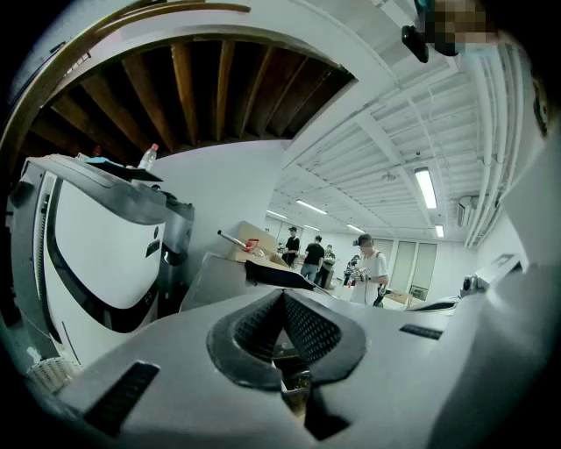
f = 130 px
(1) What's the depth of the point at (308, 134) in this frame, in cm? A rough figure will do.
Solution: 145
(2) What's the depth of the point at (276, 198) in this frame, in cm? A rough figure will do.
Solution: 458
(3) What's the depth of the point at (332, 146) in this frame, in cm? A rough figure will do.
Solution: 181
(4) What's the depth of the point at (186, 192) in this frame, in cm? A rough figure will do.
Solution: 127
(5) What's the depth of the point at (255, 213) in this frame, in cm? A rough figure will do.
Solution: 175
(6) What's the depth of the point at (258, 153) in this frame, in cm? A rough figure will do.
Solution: 165
